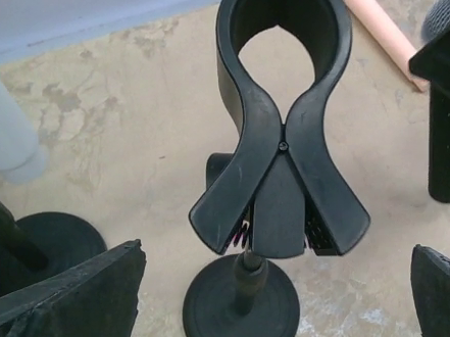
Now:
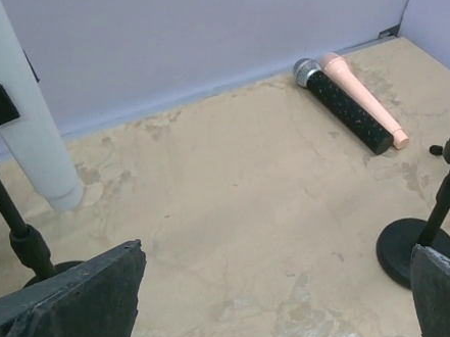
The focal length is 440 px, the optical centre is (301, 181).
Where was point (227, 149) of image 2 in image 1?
hidden
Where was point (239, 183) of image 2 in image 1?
hidden
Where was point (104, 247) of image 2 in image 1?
[87, 194]
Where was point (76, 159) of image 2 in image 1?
[49, 78]
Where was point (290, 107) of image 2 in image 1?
hidden
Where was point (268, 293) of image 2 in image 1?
hidden
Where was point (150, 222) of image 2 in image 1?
[142, 164]
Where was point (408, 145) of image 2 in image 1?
hidden
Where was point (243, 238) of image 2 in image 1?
hidden
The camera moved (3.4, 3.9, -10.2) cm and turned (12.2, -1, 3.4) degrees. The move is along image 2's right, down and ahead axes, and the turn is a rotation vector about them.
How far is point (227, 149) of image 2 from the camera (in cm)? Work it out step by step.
Same point in image 1: hidden, so can't triangulate
Estimated depth ≈ 67.6 cm
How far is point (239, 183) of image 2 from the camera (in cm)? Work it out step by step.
Same point in image 1: hidden, so can't triangulate
Estimated depth ≈ 63.3 cm
